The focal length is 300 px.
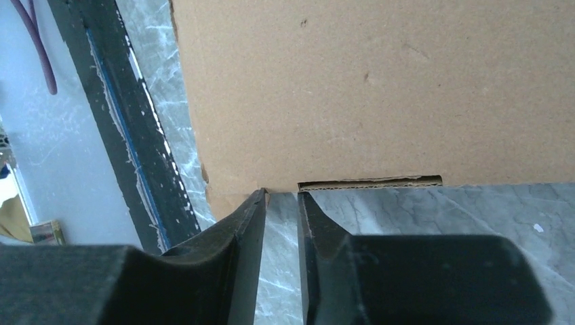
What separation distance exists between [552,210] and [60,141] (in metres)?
0.562

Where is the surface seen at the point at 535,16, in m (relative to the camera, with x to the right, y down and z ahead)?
(0.066, -0.039, 0.079)

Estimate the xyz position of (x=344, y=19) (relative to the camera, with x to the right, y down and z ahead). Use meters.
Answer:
(0.019, -0.052, 0.107)

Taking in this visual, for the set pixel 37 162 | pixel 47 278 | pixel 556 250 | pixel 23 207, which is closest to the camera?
pixel 47 278

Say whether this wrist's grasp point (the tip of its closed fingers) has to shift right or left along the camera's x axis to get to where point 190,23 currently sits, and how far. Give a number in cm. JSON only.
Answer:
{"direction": "left", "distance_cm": 4.7}

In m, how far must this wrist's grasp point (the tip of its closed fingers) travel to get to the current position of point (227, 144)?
0.039

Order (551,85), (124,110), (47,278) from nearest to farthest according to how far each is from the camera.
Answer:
(47,278) → (551,85) → (124,110)

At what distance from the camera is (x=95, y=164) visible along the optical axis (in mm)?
384

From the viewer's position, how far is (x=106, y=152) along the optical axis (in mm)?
360

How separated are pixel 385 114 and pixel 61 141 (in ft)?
1.650

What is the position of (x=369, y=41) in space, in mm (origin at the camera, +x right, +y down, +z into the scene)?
(27, -42, 104)

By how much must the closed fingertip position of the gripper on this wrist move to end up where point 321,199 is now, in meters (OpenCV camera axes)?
(0.026, 0.008, 0.054)

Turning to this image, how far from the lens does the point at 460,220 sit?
15.7 centimetres

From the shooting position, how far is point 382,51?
0.102 meters

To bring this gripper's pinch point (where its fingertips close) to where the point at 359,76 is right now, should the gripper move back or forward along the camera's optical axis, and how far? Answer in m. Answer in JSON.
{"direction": "back", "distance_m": 0.041}

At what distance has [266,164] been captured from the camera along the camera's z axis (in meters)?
0.141

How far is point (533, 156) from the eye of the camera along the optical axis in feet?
0.280

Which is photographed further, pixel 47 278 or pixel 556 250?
pixel 556 250

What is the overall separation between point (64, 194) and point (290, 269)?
1.436 feet

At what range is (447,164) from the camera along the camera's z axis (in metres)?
0.098

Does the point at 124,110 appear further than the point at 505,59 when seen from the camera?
Yes

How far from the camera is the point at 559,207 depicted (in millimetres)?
133

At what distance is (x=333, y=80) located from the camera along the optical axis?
0.374ft

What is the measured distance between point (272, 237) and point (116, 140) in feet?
0.764

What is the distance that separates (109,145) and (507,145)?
0.389 m

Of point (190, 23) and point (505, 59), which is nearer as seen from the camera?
point (505, 59)

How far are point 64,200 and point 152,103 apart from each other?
0.316 m
